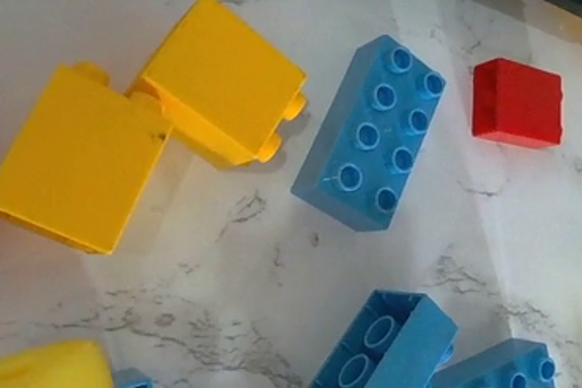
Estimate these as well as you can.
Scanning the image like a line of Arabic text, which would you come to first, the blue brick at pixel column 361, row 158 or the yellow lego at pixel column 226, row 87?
the blue brick
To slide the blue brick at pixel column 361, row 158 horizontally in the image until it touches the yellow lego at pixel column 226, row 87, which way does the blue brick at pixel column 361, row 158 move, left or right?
left
